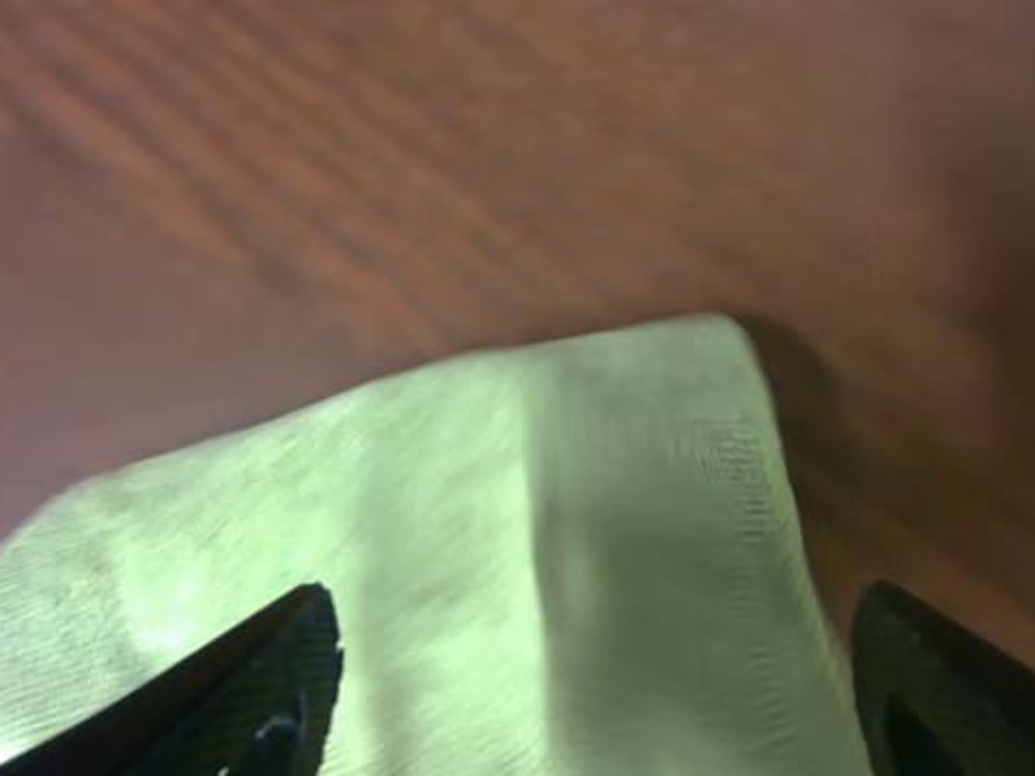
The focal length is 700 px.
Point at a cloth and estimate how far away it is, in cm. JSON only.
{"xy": [527, 499], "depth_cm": 17.4}
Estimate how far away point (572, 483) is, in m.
0.174
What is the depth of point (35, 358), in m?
0.201
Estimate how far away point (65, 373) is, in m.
0.200
